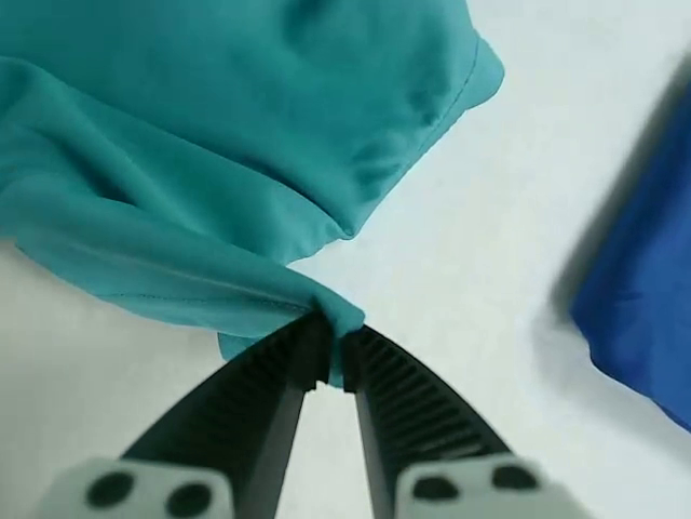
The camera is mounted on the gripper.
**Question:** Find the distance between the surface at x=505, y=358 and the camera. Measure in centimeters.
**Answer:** It's about 20.6 centimeters away.

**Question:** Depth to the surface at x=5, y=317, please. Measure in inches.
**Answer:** Close to 7.1 inches.

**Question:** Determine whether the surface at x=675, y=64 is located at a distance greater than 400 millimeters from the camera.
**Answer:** no

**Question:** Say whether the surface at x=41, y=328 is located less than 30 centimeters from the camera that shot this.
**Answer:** yes

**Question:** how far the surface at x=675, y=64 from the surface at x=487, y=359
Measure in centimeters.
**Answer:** Approximately 14.8 centimeters.

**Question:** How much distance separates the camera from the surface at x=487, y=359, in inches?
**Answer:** About 8.1 inches from the camera.

